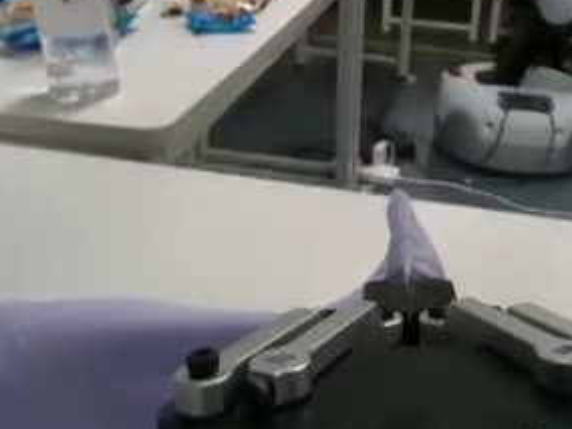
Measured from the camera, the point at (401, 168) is two hundred twenty-five centimetres away.
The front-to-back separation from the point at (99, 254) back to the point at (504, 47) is one hundred seventy-nine centimetres.
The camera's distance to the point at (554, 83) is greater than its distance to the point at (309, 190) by one hundred sixty-five centimetres.
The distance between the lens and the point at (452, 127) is two hundred nineteen centimetres.
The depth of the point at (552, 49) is two hundred thirty-seven centimetres.
